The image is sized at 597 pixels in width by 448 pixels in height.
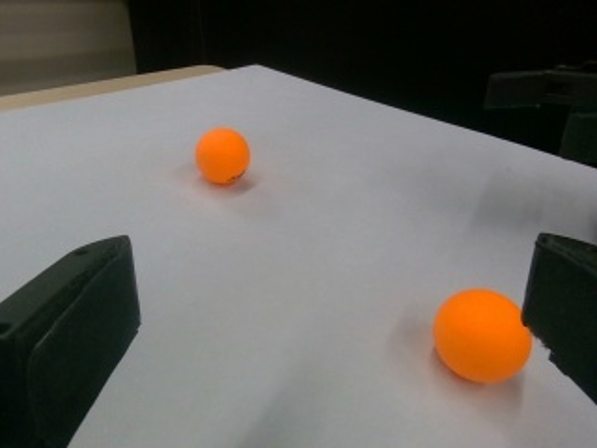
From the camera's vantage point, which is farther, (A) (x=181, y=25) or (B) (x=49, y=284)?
(A) (x=181, y=25)

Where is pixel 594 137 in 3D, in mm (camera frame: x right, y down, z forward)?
(144, -42, 199)

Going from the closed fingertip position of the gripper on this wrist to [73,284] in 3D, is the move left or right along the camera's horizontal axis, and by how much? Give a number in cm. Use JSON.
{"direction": "left", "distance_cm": 4.4}

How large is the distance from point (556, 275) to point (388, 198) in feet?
0.796

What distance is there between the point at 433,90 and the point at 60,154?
0.742 metres

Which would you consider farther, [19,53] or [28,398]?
[19,53]

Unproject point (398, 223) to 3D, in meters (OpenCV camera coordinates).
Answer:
(0.071, -0.001, 0.292)

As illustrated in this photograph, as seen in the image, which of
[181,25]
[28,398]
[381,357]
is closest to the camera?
[28,398]

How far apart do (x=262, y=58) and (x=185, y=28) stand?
0.341 meters

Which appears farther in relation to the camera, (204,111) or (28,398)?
(204,111)

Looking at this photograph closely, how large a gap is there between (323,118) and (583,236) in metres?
0.268

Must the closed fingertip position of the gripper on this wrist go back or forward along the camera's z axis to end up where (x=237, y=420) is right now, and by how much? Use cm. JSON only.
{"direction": "forward", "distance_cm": 4.2}

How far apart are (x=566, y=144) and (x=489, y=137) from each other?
0.285 metres

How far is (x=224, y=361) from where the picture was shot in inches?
6.97

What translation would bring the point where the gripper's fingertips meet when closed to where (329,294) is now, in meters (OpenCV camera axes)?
(0.010, 0.031, 0.107)

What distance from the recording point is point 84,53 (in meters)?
1.508

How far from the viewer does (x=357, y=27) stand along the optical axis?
912mm

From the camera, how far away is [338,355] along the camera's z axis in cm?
18.8

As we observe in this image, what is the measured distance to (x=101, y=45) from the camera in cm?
155.2

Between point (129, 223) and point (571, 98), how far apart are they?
0.976ft

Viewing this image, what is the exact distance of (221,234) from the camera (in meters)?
0.252

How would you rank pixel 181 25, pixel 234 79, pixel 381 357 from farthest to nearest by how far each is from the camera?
pixel 181 25, pixel 234 79, pixel 381 357

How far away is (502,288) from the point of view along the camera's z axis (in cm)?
24.7

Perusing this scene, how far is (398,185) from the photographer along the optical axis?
342mm

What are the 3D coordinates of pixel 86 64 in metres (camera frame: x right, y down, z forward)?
(-0.817, -0.615, 1.532)

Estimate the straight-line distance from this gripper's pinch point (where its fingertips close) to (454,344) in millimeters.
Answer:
94

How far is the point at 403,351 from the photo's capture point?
19.5 centimetres
